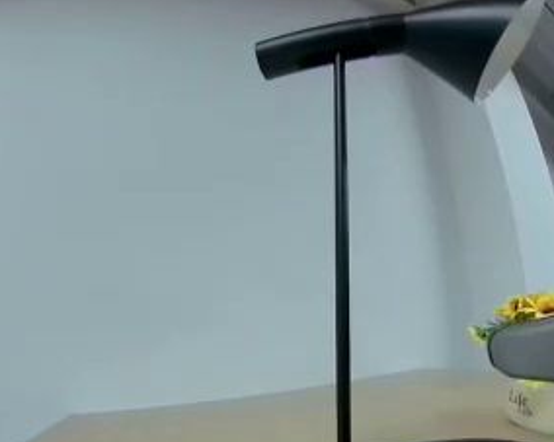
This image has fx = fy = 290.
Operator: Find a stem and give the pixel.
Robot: (342, 257)
